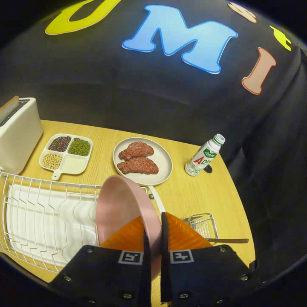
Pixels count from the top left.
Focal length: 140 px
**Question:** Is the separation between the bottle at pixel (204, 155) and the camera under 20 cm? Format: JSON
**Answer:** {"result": false}

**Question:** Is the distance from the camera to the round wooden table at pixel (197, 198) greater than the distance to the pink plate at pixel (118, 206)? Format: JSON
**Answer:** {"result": true}

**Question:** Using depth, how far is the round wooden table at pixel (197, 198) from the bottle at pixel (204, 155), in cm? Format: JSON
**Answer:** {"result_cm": 15.6}

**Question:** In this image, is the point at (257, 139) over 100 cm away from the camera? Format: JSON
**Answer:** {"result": false}

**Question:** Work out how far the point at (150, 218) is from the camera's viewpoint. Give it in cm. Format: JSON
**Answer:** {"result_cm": 10.8}

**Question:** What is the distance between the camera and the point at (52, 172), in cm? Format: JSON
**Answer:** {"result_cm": 30.4}

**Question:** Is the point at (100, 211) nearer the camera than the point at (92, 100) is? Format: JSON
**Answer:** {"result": true}

